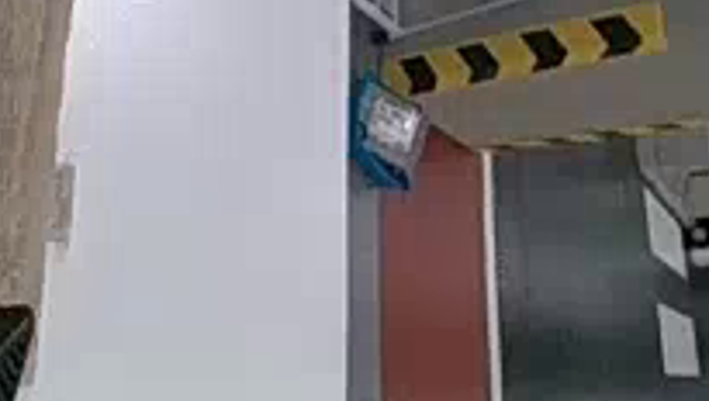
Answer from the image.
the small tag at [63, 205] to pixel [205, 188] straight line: 3 inches
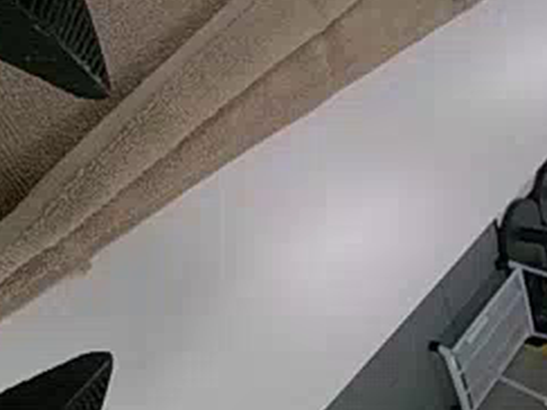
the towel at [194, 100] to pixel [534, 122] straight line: 15 inches
